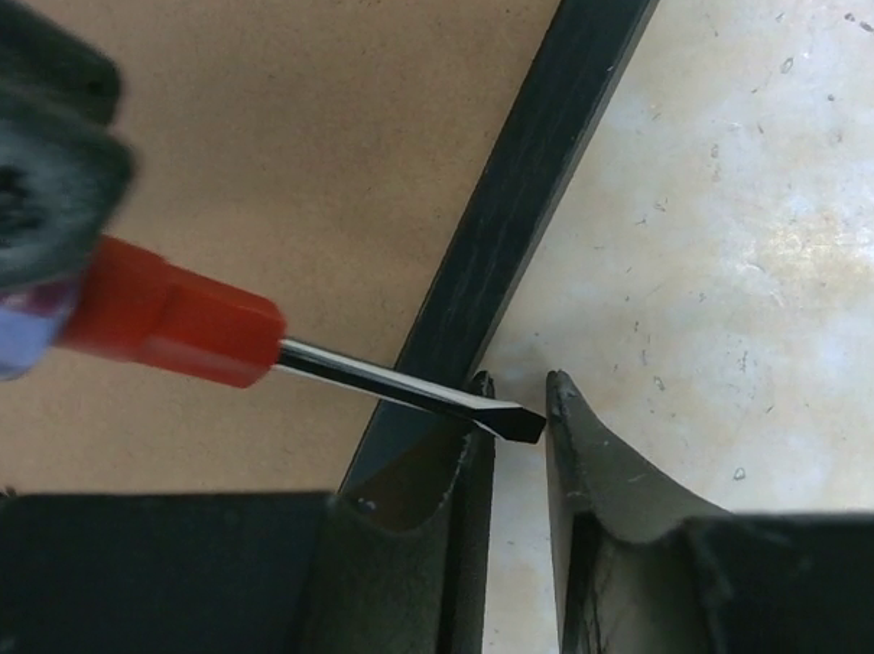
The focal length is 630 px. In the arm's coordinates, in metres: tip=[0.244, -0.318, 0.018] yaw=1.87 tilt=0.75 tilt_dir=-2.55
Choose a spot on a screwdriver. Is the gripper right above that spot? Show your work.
Screwdriver: pixel (143, 314)
Where the gripper would land: (526, 383)
Offset right in the picture ~ -0.017 m
Offset up in the picture ~ 0.031 m
Picture right, in the arm's axes = (cos(yaw), sin(yaw)) = (cos(1.87), sin(1.87)) = (-0.295, 0.956)
Picture up, in the arm's axes = (-sin(yaw), cos(yaw)) = (-0.956, -0.295)
Move = offset right * picture right + offset up * picture up = -0.017 * (-0.295, 0.956) + 0.031 * (-0.956, -0.295) = (-0.025, -0.025) m
Goal = tip + move = (0.244, -0.318) + (-0.025, -0.025) = (0.219, -0.343) m
Distance to move = sqrt((-0.025)**2 + (-0.025)**2) = 0.035 m
Lined up (within 0.02 m)? 0.035 >= 0.02, so no
